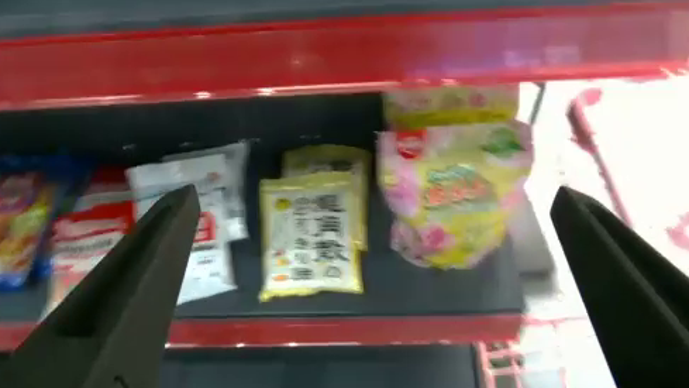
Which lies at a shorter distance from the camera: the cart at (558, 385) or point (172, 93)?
point (172, 93)
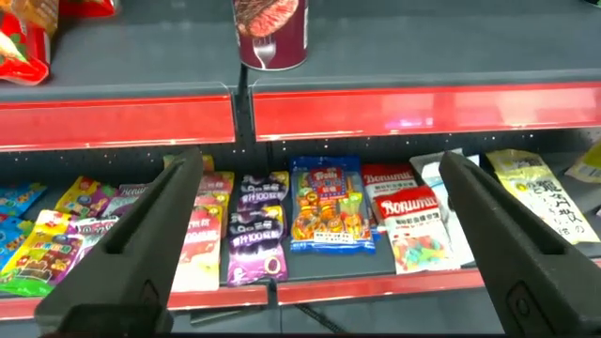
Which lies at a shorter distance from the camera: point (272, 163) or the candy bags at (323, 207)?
the candy bags at (323, 207)
